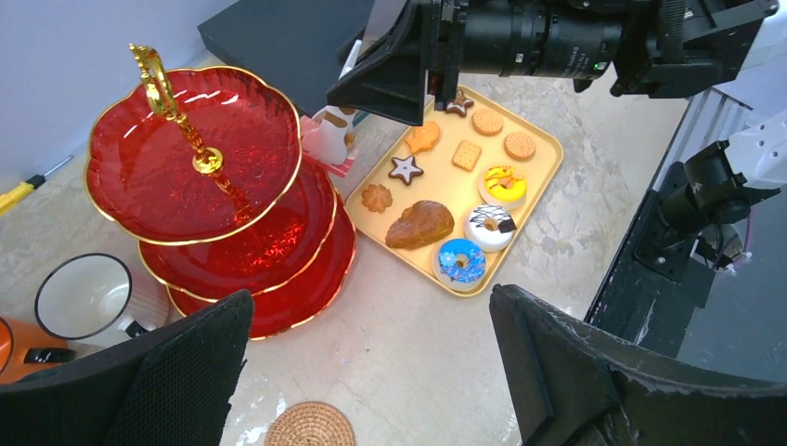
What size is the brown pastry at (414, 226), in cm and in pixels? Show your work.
Physical size ≈ 9.6 cm
Edge pixels: (385, 242), (448, 210)
Size in the image = √((448 − 385)² + (242 − 210)²) = 71 px
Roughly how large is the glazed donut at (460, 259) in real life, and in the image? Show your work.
Physical size ≈ 6.7 cm
Edge pixels: (432, 265), (485, 265)
Size in the image = 485 − 432 = 53 px
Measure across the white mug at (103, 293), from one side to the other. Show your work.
Physical size ≈ 9.2 cm
Edge pixels: (93, 344), (112, 256)
Size in the image = √((112 − 93)² + (344 − 256)²) = 90 px
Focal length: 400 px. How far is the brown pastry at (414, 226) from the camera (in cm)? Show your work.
Depth = focal length × physical size ÷ size in the image = 400 × 9.6 ÷ 71 = 54.1 cm
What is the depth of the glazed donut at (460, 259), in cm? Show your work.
Depth = focal length × physical size ÷ size in the image = 400 × 6.7 ÷ 53 = 50.6 cm
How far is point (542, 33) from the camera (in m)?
0.26
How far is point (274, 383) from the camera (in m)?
0.46
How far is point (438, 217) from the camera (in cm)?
53.8
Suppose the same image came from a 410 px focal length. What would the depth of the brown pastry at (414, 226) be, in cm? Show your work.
Depth = focal length × physical size ÷ size in the image = 410 × 9.6 ÷ 71 = 55.4 cm
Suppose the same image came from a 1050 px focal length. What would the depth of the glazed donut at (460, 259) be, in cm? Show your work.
Depth = focal length × physical size ÷ size in the image = 1050 × 6.7 ÷ 53 = 132.7 cm
